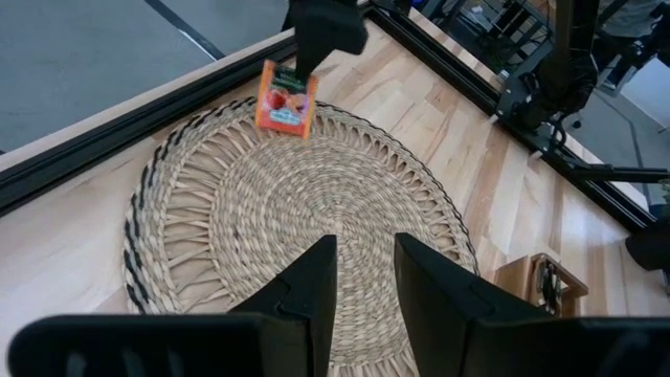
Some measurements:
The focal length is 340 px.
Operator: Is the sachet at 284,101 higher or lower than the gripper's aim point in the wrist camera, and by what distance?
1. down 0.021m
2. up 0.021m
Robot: 2.
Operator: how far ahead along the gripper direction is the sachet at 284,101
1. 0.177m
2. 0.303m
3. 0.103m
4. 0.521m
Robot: 2.
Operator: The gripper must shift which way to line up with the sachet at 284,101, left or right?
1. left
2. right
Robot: 1.
